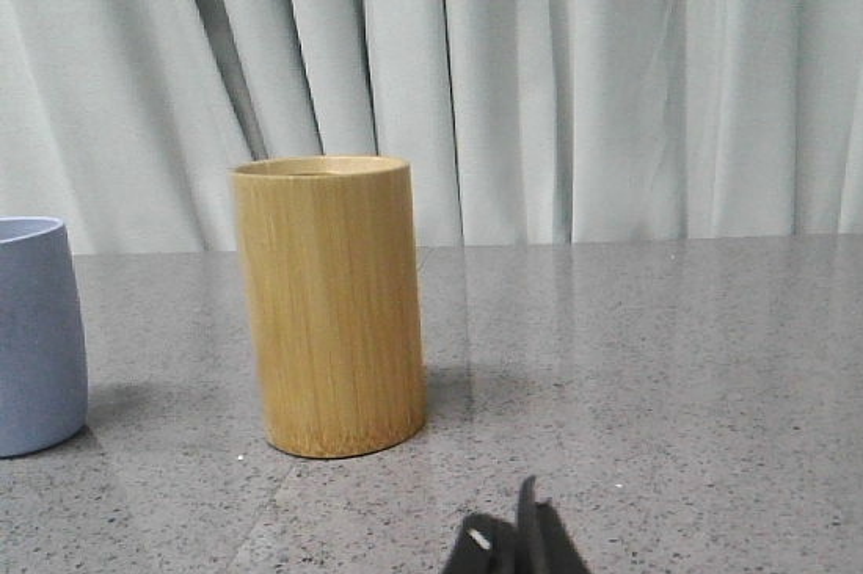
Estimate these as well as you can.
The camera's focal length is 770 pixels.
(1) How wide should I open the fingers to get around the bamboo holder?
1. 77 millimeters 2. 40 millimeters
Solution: 1. 77 millimeters
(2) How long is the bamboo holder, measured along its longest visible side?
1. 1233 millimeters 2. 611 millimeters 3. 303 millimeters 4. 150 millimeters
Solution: 4. 150 millimeters
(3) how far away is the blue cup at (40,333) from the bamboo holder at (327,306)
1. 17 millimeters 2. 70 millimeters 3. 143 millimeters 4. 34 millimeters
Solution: 3. 143 millimeters
